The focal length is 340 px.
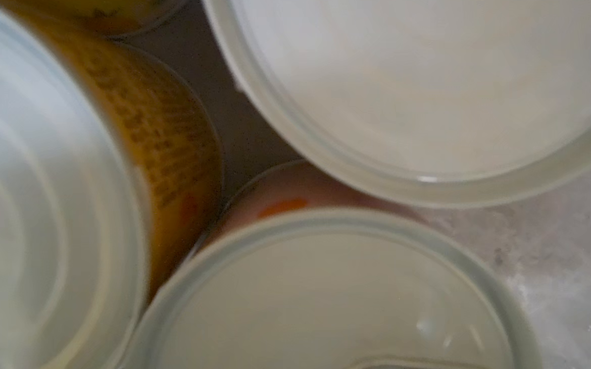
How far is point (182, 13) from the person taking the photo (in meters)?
0.10

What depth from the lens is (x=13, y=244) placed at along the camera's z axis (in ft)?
0.19

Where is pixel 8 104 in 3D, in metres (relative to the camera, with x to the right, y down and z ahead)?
(-0.044, -0.011, 0.051)

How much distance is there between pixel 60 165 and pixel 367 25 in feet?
0.17

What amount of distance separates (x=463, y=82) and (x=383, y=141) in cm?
1.5

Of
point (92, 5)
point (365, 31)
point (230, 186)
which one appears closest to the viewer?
point (365, 31)

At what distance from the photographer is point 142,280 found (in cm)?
5.8

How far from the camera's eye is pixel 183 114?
8.8 cm

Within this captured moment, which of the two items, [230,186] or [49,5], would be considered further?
[230,186]

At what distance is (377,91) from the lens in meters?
0.05

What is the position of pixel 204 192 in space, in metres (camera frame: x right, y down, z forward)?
(-0.024, 0.002, 0.091)

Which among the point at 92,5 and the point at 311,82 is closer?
the point at 311,82

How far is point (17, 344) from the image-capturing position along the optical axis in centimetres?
6.1

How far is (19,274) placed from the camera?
58 millimetres

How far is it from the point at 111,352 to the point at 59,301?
1.3cm

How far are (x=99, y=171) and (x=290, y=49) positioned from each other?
1.37 inches

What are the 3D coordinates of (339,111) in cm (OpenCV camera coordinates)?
(0.7, -1.0, 5.3)

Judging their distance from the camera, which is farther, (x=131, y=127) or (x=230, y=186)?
(x=230, y=186)

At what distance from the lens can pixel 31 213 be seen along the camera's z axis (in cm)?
5.6

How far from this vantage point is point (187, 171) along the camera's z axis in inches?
3.08

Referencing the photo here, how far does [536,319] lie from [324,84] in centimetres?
13.1

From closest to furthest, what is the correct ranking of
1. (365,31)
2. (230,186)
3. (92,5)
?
(365,31), (92,5), (230,186)

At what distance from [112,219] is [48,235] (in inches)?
0.46
